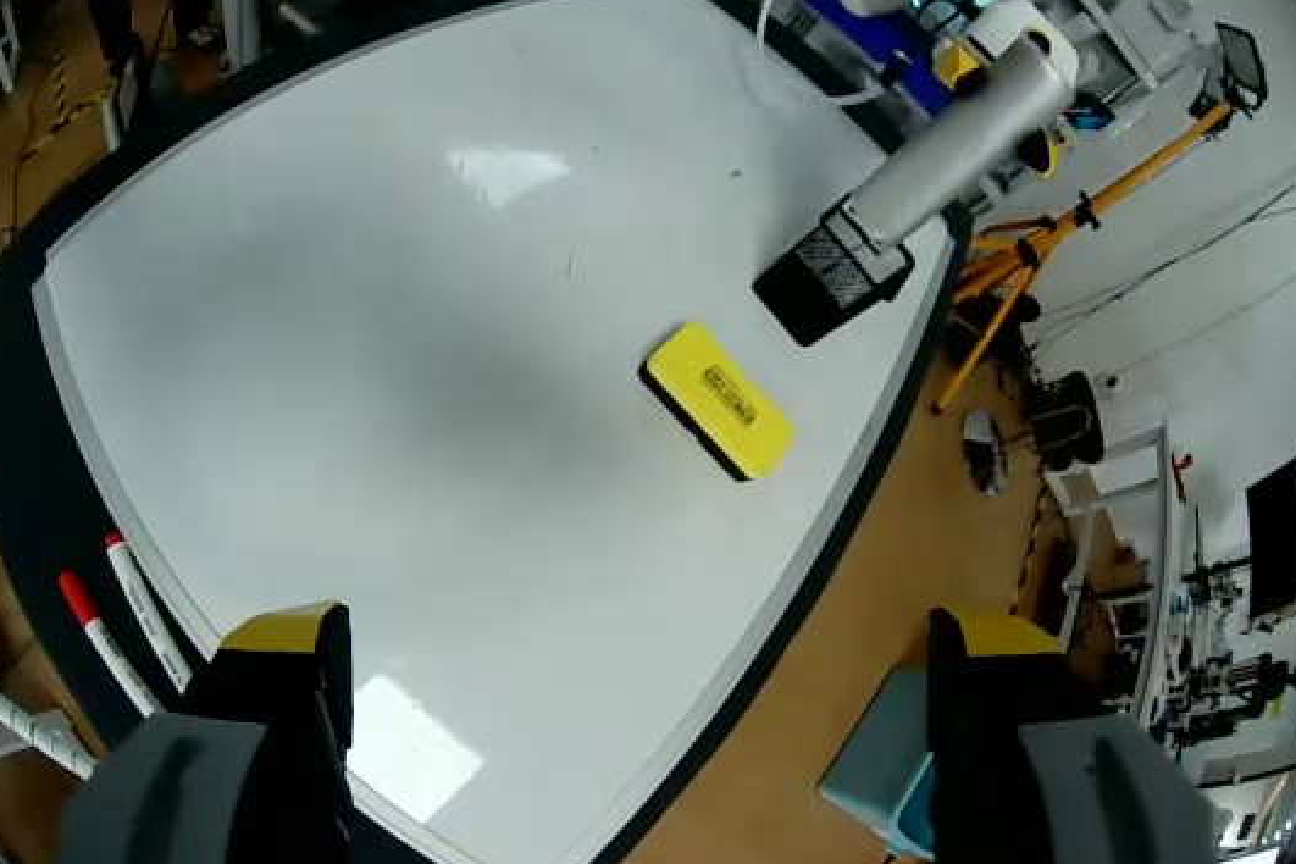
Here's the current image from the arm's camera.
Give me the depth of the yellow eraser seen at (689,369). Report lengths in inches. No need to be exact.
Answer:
The depth of the yellow eraser seen at (689,369) is 13 in.
